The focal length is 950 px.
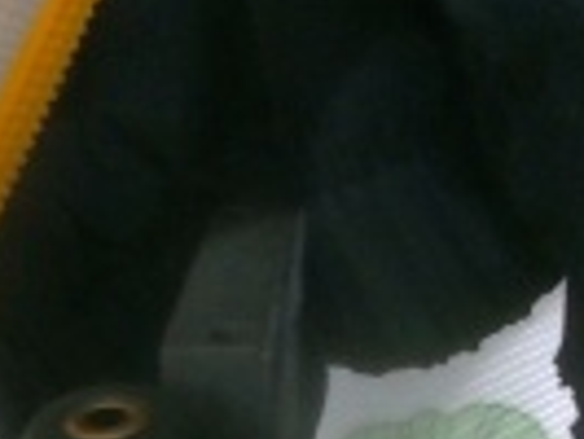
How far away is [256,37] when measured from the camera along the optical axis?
87 millimetres

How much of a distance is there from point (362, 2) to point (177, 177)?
0.024 meters

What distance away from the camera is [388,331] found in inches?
3.44

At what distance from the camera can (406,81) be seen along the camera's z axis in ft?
0.266

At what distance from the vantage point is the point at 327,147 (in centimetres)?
8.2

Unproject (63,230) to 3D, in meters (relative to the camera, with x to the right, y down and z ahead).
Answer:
(-0.022, 0.001, 0.093)

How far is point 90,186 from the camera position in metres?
0.091

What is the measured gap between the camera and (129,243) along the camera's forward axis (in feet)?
0.303

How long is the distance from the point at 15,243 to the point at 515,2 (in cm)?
5.3

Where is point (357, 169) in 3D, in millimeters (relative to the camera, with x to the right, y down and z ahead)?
(6, -4, 82)

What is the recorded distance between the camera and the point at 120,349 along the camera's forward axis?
0.096 m

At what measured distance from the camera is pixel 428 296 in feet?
0.279

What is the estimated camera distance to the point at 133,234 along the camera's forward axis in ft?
0.302

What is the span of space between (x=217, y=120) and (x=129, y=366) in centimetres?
2.7

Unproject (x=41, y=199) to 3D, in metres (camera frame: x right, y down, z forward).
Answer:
(-0.024, -0.002, 0.092)

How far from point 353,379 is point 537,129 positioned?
0.219ft
